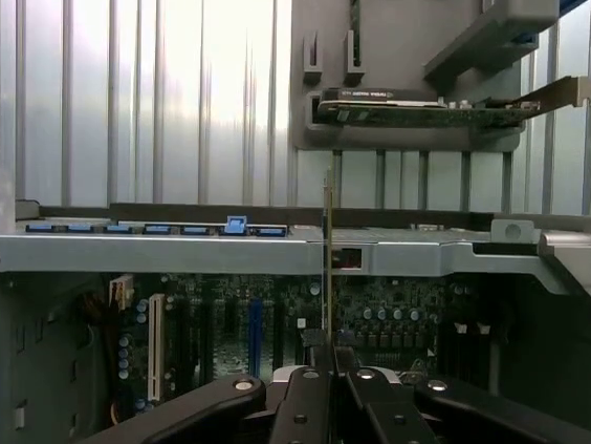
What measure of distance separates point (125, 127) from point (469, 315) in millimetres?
344

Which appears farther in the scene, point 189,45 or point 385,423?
point 189,45

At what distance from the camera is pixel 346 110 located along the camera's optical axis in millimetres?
298

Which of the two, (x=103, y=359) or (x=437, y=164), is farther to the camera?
(x=437, y=164)

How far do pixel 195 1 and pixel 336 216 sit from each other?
0.743ft

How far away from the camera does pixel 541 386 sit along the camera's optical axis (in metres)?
0.294

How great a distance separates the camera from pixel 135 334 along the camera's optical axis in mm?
349

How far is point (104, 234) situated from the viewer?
0.695 feet

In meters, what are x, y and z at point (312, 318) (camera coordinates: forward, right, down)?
(0.355, 0.015, 0.083)

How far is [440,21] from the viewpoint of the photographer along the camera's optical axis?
360 millimetres

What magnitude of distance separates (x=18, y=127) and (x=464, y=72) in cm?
39.5

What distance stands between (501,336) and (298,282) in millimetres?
179

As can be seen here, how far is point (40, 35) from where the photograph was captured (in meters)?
0.355

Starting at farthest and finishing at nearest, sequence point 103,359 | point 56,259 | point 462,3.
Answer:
point 462,3, point 103,359, point 56,259

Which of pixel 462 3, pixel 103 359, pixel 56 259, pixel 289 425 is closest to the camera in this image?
pixel 289 425

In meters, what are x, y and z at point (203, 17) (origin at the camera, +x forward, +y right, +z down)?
(0.361, -0.081, -0.180)

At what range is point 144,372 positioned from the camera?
351 mm

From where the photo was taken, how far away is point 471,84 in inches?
14.34

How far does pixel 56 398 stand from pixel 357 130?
11.87 inches

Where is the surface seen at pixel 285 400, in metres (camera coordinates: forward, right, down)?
(0.094, -0.002, 0.040)

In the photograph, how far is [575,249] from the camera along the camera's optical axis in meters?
0.212

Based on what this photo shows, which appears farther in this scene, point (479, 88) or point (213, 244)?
point (479, 88)

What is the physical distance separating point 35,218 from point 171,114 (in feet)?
0.476
